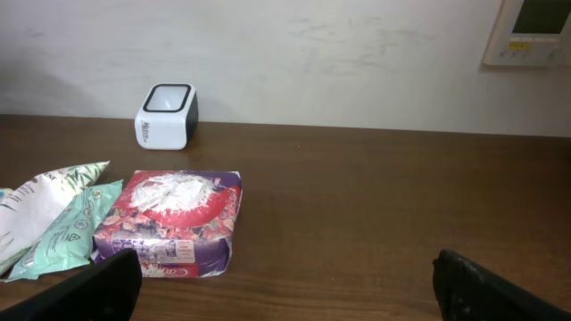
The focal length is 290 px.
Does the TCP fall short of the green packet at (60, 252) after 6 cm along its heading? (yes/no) Yes
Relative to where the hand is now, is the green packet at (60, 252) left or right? Horizontally, the green packet at (60, 252) is offset from the gripper to the left.
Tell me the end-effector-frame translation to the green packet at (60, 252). Using the gripper's own axes, the move from the fingertips to the green packet at (60, 252) is 21.2 cm to the left, 12.3 cm down and 13.7 cm forward.
